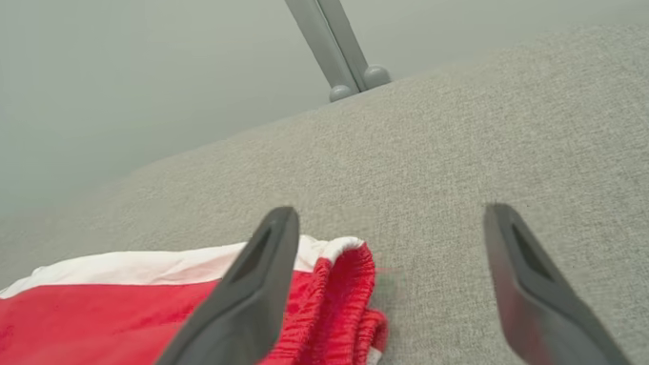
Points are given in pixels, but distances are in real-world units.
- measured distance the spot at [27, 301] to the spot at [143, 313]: 9cm
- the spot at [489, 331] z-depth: 18cm
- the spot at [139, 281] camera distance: 28cm
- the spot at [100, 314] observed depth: 26cm
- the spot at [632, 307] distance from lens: 16cm
